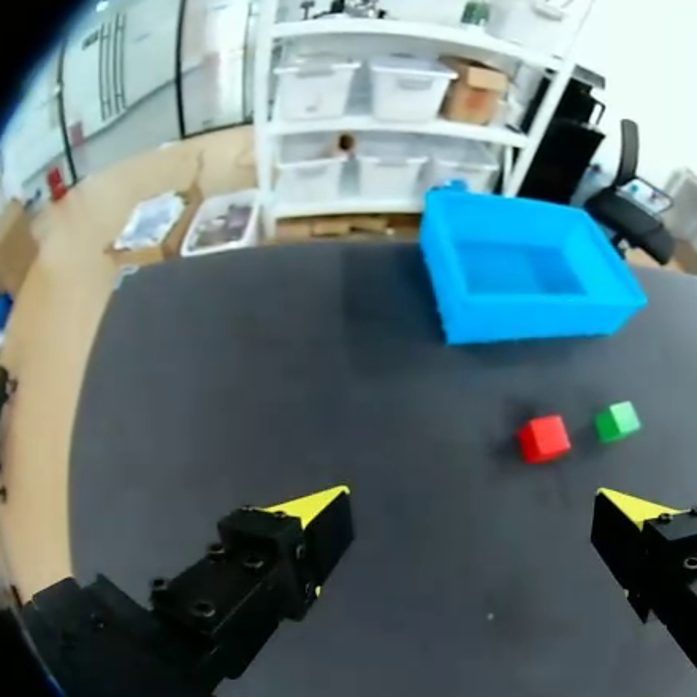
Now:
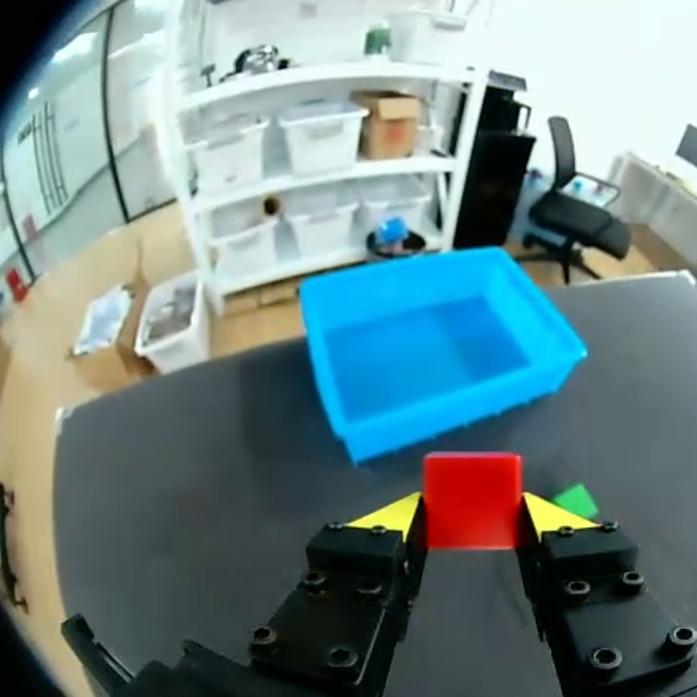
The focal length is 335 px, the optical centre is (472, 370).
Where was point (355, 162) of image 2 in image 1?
[434, 119]
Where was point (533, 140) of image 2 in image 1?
[601, 136]
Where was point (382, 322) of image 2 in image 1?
[477, 245]
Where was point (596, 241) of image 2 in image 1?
[643, 243]
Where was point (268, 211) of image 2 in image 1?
[341, 146]
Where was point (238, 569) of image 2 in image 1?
[309, 421]
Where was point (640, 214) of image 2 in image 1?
[687, 230]
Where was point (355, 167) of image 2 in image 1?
[433, 123]
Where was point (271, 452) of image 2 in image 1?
[367, 322]
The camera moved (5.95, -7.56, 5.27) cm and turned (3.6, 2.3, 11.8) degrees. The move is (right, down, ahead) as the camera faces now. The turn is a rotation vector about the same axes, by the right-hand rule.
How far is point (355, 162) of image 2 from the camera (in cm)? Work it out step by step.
Match in image 1: (434, 119)
Lens distortion: too large to triangulate
Estimated depth ≈ 99.3 cm
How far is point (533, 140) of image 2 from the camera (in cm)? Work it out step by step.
Match in image 1: (601, 136)
Lens distortion: too large to triangulate
Estimated depth ≈ 133.2 cm
